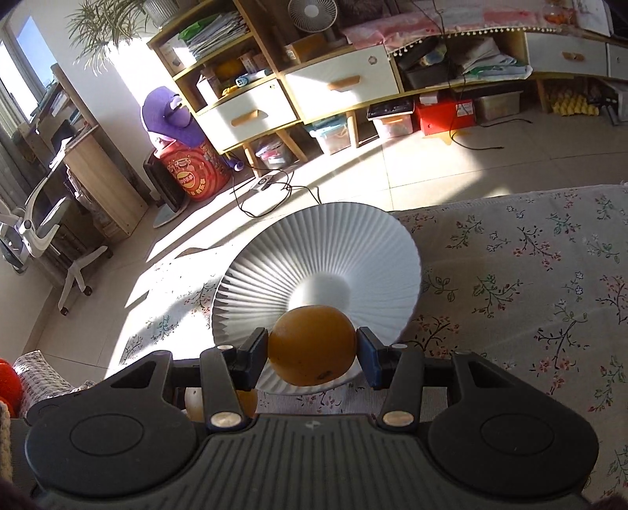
**Assess if the darker orange near 311,345 is at a larger distance from the camera than the spot at 105,283.**
no

**distance camera the spot at 126,266**
approximately 52.2 in

**Which is nearer to us in this shot, the spot at 358,60 or the spot at 387,317?**
the spot at 387,317

**Give me the range from the camera to the spot at 480,366.**
approximately 2.9 in

**Depth of the spot at 198,295 from the viewer?**
approximately 14.3 in

**Say the depth of the spot at 342,209.**
approximately 12.3 in

